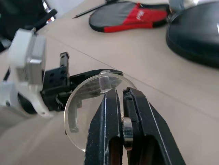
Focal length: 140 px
how long the spoon seen at x=127, y=135 is? Use a full sentence. -> In real life, the spoon seen at x=127, y=135 is about 1.5 cm long.
